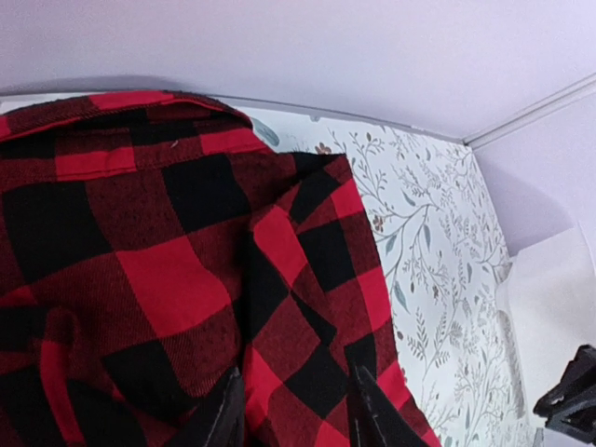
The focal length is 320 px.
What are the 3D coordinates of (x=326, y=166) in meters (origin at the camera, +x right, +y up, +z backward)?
(0.020, 0.034, -0.202)

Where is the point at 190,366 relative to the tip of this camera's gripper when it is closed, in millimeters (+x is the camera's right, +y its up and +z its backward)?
(-44, -10, -26)

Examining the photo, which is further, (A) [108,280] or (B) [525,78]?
(B) [525,78]

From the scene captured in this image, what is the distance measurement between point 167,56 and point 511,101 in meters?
0.546

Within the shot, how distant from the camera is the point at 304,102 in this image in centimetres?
26.3

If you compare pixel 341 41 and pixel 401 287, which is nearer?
pixel 341 41

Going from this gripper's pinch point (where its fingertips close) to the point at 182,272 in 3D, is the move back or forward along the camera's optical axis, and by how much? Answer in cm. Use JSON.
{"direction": "forward", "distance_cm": 3.8}

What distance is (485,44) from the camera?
0.237 metres

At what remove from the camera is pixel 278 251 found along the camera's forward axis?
0.166 meters

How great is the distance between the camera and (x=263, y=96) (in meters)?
0.234

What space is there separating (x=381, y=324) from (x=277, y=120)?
0.161 m

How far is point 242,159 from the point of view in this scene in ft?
0.568

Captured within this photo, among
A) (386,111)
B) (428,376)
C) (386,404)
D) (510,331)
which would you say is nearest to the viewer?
(386,404)

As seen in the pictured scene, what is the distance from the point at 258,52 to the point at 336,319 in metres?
0.172

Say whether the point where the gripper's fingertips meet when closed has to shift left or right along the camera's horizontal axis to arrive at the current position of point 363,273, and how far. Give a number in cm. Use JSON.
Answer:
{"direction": "right", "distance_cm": 4.3}

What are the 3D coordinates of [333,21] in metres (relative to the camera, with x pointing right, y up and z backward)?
(0.024, 0.124, -0.173)

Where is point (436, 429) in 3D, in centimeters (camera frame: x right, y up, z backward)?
(13.4, -20.0, -23.6)

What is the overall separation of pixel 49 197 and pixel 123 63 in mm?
87

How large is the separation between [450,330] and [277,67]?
301 mm

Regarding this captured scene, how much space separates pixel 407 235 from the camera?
292mm

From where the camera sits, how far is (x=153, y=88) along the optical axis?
0.174 meters

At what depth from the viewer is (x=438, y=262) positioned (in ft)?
1.050

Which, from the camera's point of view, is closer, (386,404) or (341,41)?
(386,404)

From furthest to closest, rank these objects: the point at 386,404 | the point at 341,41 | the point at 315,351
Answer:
the point at 341,41
the point at 315,351
the point at 386,404

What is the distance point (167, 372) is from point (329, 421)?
98mm

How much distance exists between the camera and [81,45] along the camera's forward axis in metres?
0.117

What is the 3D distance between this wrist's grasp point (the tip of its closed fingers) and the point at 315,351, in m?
0.073
